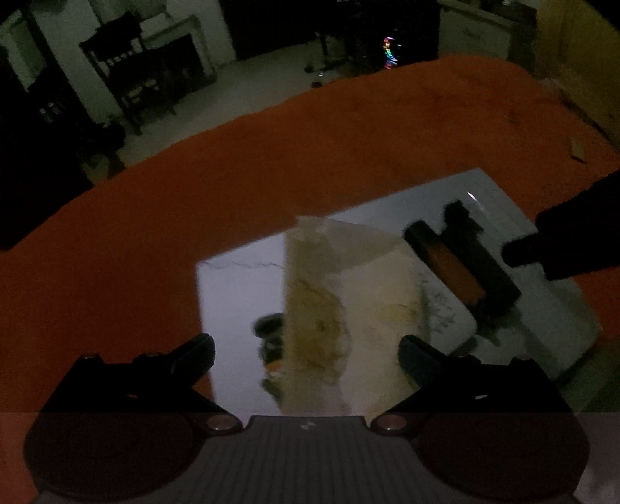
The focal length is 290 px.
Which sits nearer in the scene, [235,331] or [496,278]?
[496,278]

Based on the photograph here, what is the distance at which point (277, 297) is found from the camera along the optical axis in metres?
0.262

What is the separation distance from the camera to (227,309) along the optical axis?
0.864 feet

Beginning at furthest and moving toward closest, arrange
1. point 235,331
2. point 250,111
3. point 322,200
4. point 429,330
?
1. point 250,111
2. point 322,200
3. point 235,331
4. point 429,330

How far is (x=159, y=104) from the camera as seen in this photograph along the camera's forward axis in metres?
1.957

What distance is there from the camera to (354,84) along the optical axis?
52.2 centimetres

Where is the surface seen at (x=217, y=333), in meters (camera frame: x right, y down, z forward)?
(-0.087, 0.062, 0.252)

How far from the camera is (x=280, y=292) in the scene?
10.38 inches

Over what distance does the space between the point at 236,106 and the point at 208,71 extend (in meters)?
0.930

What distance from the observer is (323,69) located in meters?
1.504

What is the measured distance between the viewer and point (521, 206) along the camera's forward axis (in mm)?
301

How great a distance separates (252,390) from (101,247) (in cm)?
39.1

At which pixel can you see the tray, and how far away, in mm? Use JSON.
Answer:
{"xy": [236, 294], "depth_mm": 270}

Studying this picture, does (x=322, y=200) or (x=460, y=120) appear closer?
(x=322, y=200)

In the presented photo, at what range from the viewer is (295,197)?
0.371 metres

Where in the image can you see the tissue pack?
(348, 302)

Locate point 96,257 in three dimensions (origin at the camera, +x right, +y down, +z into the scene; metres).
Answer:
(-0.371, -0.015, 0.395)

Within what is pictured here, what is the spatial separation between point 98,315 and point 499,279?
0.489 meters

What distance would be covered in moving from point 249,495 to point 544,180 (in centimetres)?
48.8
